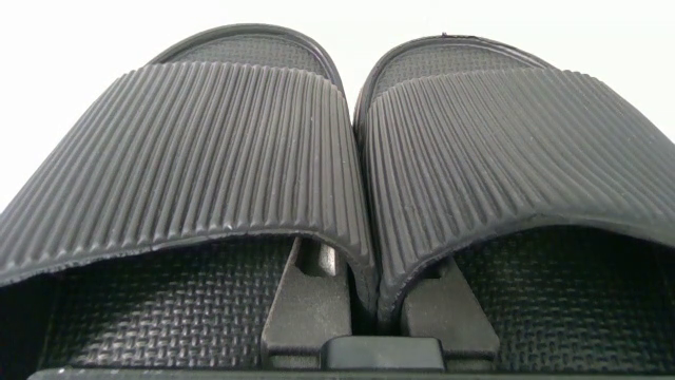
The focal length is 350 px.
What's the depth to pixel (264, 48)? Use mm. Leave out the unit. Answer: 131
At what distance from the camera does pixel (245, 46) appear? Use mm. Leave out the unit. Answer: 130
